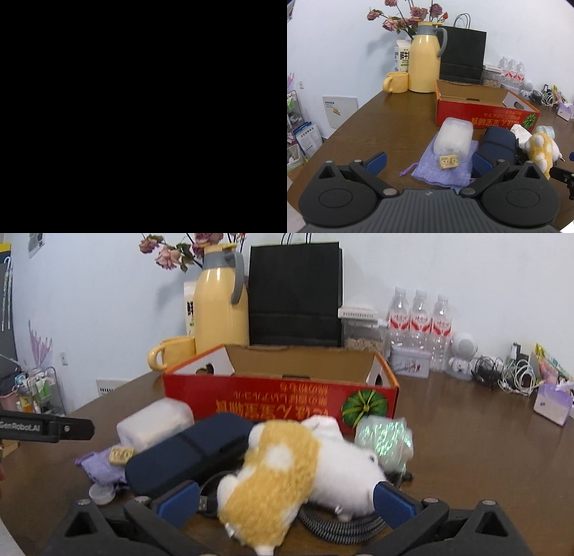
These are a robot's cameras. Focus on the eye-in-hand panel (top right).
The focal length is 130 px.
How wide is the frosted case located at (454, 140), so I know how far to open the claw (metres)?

0.064

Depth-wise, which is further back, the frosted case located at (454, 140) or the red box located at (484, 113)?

red box

